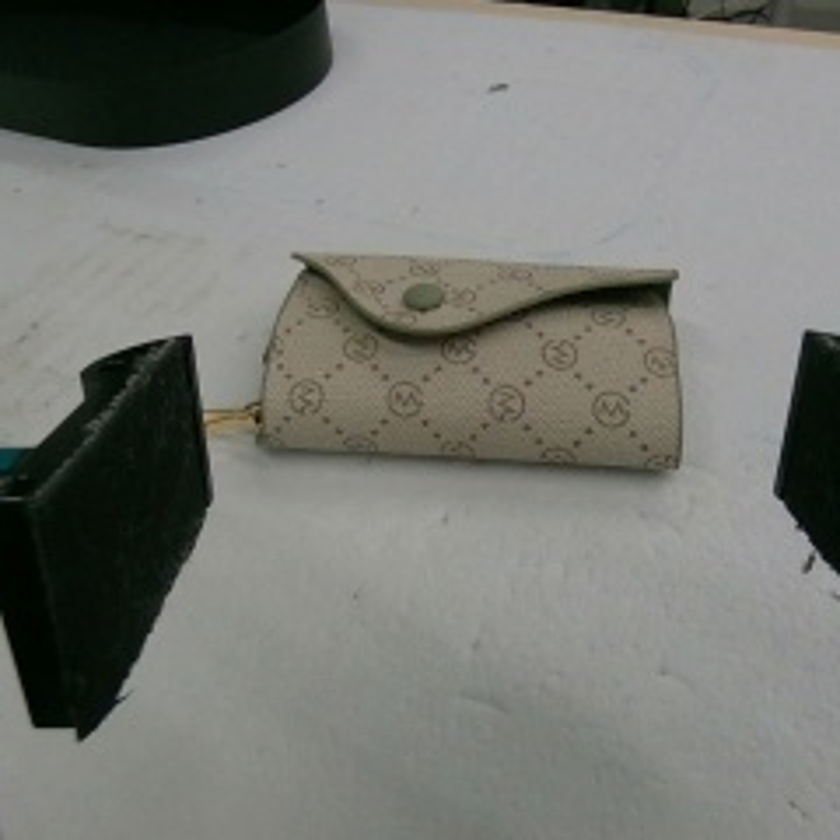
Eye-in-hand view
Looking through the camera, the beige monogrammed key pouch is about 7.2 inches away.
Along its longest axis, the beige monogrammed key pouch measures 3.9 inches.
